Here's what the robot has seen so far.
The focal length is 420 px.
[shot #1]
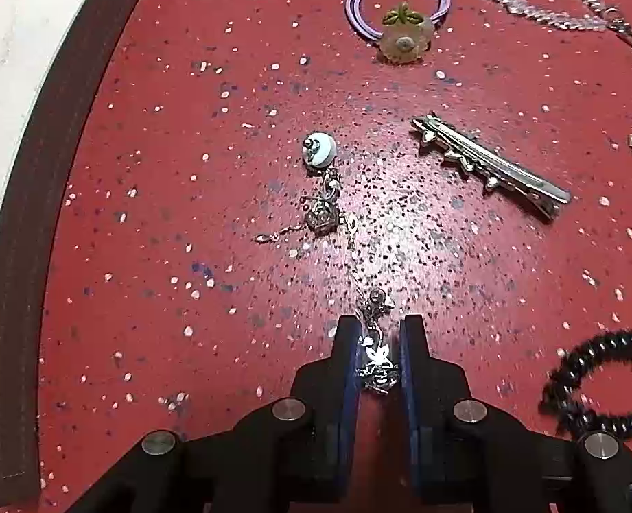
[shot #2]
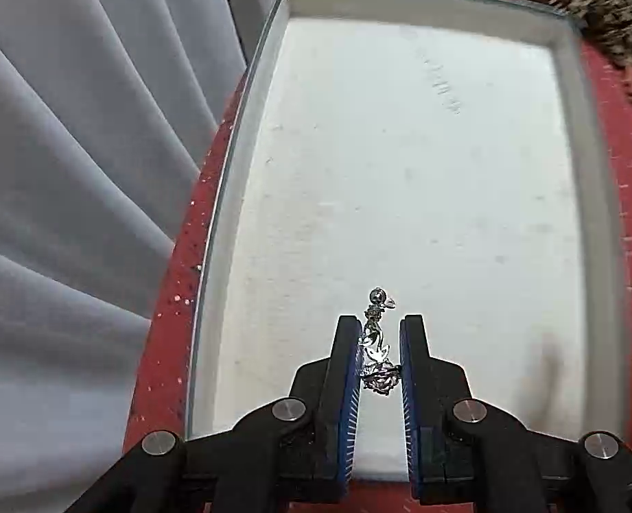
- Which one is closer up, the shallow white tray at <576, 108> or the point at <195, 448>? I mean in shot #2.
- The point at <195, 448>
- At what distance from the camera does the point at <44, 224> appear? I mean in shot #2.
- Approx. 336 millimeters
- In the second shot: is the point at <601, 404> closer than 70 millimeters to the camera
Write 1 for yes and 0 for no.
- 0
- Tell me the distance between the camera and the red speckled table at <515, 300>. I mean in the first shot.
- Approx. 132 millimeters
